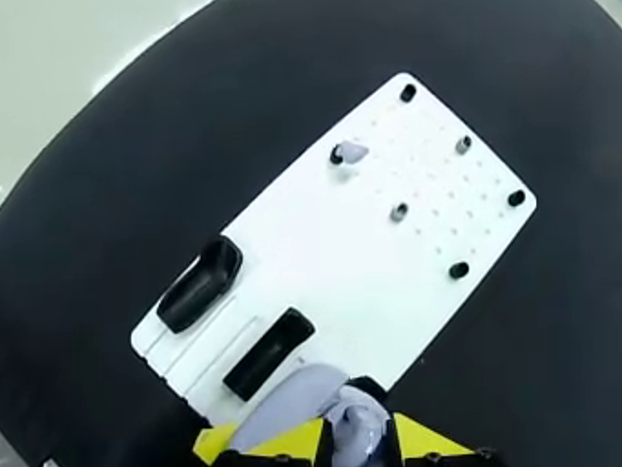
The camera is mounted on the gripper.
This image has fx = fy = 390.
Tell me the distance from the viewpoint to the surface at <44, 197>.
The camera is 27.0 cm from the surface at <44, 197>.

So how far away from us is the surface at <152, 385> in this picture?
I'd estimate 24.0 cm.

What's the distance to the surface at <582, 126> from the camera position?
Its depth is about 30.5 cm.

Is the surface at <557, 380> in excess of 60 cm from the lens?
no

